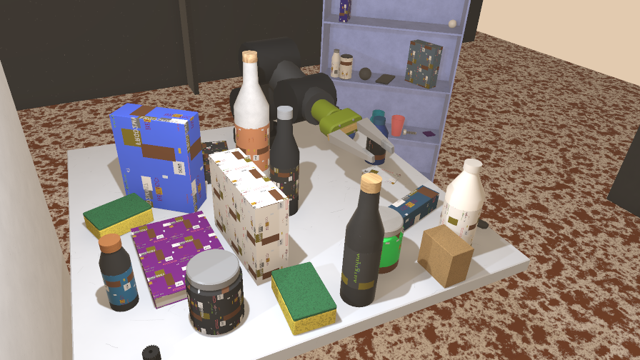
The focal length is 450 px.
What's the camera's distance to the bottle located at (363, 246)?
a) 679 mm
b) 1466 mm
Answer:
a)
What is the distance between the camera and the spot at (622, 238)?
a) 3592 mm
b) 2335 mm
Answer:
b)
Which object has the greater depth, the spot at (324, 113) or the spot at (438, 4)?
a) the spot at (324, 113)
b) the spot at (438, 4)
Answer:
b)
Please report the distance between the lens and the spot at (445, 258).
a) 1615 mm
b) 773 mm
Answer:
b)
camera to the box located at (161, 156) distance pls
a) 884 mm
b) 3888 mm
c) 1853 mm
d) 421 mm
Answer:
a)
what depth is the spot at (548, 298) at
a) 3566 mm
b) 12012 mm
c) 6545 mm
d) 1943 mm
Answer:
d)
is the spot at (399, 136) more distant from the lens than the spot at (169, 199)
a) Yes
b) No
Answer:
a)
